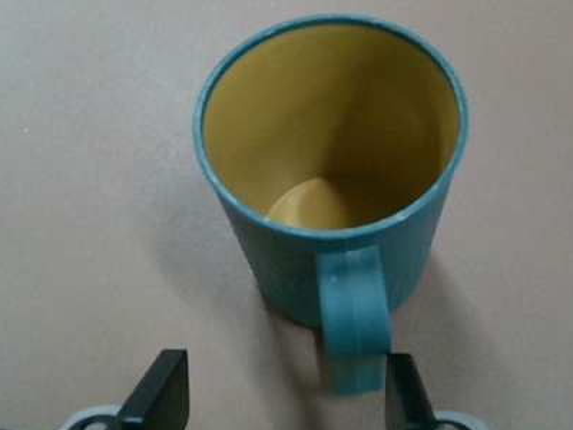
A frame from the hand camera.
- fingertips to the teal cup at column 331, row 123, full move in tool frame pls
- 1.5 centimeters right, then 8.3 centimeters up, then 7.0 centimeters forward
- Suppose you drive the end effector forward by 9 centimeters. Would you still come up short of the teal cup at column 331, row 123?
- nope
